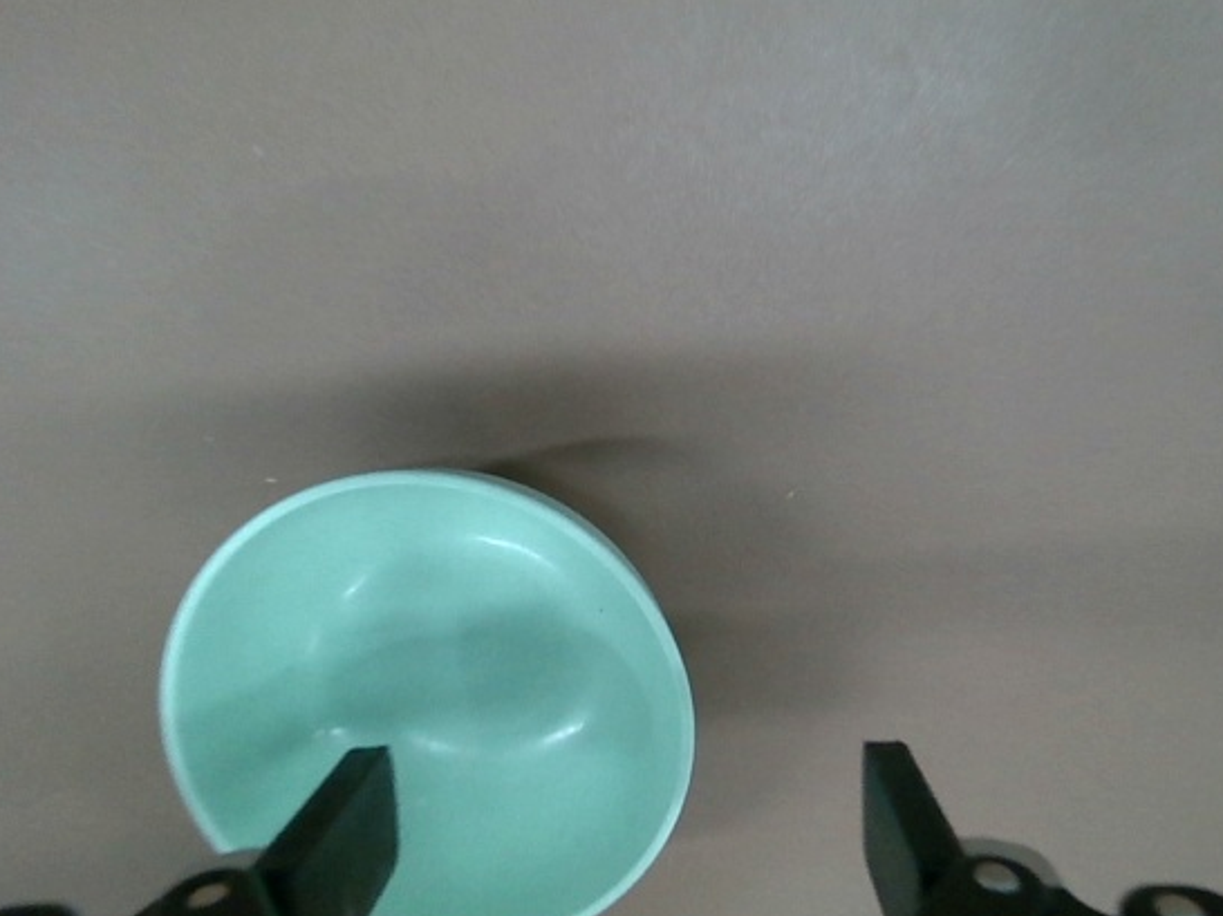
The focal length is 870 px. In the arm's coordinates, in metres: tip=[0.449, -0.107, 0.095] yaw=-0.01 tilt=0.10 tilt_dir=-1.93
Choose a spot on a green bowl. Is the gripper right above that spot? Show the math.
Green bowl: at (444, 617)
Where the gripper would land: (650, 629)
Error right in the image ≈ -0.063 m
Error up in the image ≈ -0.009 m
Image right, in the arm's axes = (cos(yaw), sin(yaw)) = (cos(-0.01), sin(-0.01)) = (1.000, -0.010)
Image up, in the arm's axes = (-sin(yaw), cos(yaw)) = (0.010, 1.000)
Move = error right × image right + error up × image up = -0.063 × (1.000, -0.010) + (-0.009) × (0.010, 1.000) = (-0.063, -0.008) m
New position = tip + move = (0.449, -0.107) + (-0.063, -0.008) = (0.386, -0.115) m
Length of the move = √((-0.063)² + (-0.008)²) = 0.064 m
Lined up (within 0.02 m)? 0.064 ≥ 0.02, so no
